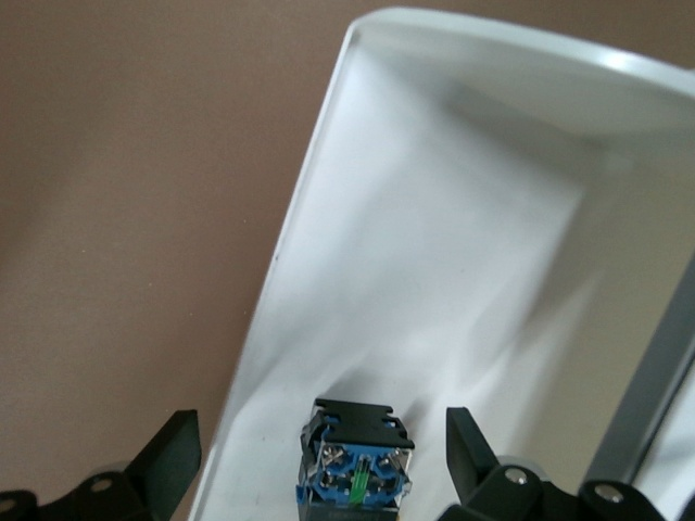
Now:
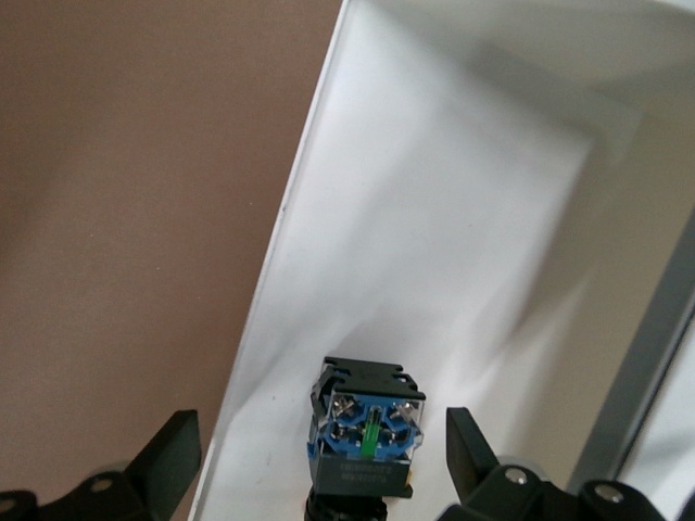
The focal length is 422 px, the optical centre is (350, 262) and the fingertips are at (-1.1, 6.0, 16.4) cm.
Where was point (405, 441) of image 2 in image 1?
[394, 488]
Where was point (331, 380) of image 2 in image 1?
[321, 427]
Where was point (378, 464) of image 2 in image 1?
[366, 511]
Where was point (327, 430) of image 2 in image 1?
[317, 479]
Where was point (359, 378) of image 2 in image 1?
[349, 424]
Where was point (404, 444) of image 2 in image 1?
[393, 492]
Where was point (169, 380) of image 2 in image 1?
[160, 396]
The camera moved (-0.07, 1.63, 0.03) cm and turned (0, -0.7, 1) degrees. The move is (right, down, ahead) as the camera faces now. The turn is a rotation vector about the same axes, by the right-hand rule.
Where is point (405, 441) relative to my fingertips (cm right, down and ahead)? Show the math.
Match in image 1: (394, 488)
Lens distortion: small
With the camera's turn undone = (394, 488) rotated by (0, 0.7, -1) degrees = (403, 487)
Shift in y = 487 - 441 = 46 px
Pixels from centre = 487 - 262 = 225 px
Depth = (focal length * move down - pixels from centre * move ahead) / shift = (422 * 1.63 - 225 * 0.03) / 46 = (687.86 - 6.75) / 46 = 681.11 / 46 = 14.8 cm
Right of the camera = (x - centre x) * depth / focal length = (405 - 350) * 14.8 / 422 = 1.9 cm
Down from the camera = (y - centre y) * depth / focal length = (441 - 262) * 14.8 / 422 = 6.3 cm
Offset = (right, down, depth) - fingertips = (1.9, 6.3, 14.8) - (-1.1, 6.0, 16.4) = (3.0, 0.3, -1.6) cm
If I closed now, would that point be between the fingertips? maybe
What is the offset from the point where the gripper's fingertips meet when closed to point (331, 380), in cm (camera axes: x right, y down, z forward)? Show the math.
Match in image 1: (321, 427)
Lens distortion: small
With the camera's turn undone = (321, 427) rotated by (0, 0.7, -1) degrees = (329, 427)
Shift in y = 427 - 380 = 47 px
Pixels from centre = 427 - 262 = 165 px
Depth = (focal length * move down - pixels from centre * move ahead) / shift = (422 * 1.63 - 165 * 0.03) / 47 = (687.86 - 4.95) / 47 = 682.91 / 47 = 14.5 cm
Right of the camera = (x - centre x) * depth / focal length = (331 - 350) * 14.5 / 422 = -0.7 cm
Down from the camera = (y - centre y) * depth / focal length = (380 - 262) * 14.5 / 422 = 4.1 cm
Offset = (right, down, depth) - fingertips = (-0.7, 4.1, 14.5) - (-1.1, 6.0, 16.4) = (0.4, -1.9, -1.9) cm
If I closed now, would that point be between the fingertips? no
